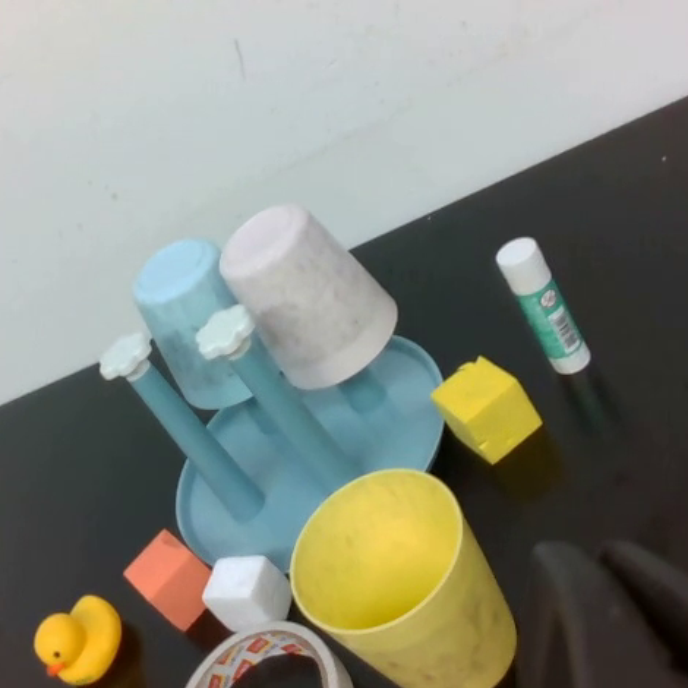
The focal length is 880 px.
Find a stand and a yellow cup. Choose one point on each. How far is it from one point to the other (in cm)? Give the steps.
Stand: at (259, 479), depth ≈ 49.5 cm
Yellow cup: at (406, 586), depth ≈ 35.8 cm
Gap in the image plane ≈ 6.0 cm
Depth gap = 49.5 − 35.8 = 13.7 cm
Straight-line distance = √(gap in the image plane² + depth gap²) = √(6.0² + 13.7²) = 15.0 cm
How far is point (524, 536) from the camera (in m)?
0.385
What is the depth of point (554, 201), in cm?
52.8
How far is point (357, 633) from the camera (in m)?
0.308
